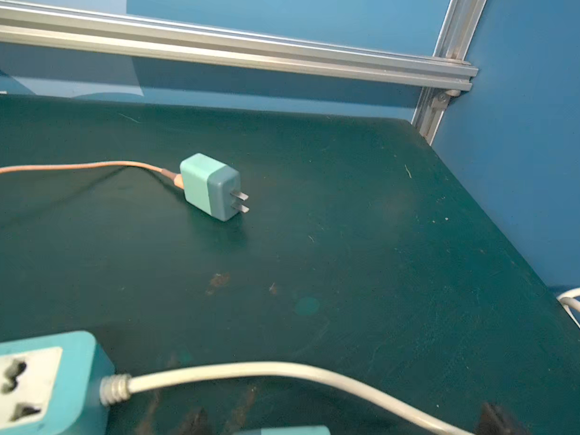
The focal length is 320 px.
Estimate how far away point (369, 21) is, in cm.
41.1
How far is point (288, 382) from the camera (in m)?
0.203
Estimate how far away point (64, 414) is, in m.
0.145
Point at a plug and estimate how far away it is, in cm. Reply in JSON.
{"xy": [209, 180], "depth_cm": 26.8}
